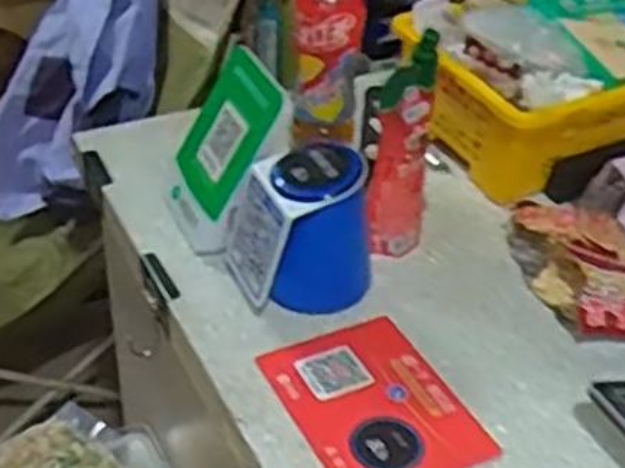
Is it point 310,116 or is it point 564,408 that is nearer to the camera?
point 564,408

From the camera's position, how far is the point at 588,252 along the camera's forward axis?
78.2 cm

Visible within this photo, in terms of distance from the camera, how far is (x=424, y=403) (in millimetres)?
696

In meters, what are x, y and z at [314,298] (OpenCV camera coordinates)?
(0.002, 0.053, 0.766)

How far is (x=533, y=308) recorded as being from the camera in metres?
0.797

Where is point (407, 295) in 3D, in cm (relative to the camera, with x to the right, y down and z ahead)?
(8.1, 5.3, 80.6)

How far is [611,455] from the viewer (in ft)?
2.197

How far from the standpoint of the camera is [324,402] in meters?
0.697

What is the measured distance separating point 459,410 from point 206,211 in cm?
28.6

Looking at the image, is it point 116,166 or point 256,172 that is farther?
point 116,166

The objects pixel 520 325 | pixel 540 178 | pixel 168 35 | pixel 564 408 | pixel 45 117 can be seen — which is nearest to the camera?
pixel 564 408

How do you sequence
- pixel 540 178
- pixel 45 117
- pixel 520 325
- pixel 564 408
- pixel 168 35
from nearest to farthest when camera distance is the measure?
1. pixel 564 408
2. pixel 520 325
3. pixel 540 178
4. pixel 168 35
5. pixel 45 117

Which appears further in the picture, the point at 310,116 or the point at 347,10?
the point at 310,116

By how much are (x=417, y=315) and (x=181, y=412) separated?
1.404 ft

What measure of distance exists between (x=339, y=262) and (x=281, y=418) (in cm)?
14.6

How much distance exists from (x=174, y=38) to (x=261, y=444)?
43.50 inches

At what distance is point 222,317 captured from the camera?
771mm

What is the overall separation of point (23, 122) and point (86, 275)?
1.559ft

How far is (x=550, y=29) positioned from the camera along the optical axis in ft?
2.988

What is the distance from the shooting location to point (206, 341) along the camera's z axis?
749mm

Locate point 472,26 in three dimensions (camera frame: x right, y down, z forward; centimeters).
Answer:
(15.2, -19.7, 89.8)

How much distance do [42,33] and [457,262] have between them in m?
1.219

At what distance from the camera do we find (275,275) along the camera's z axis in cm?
72.7
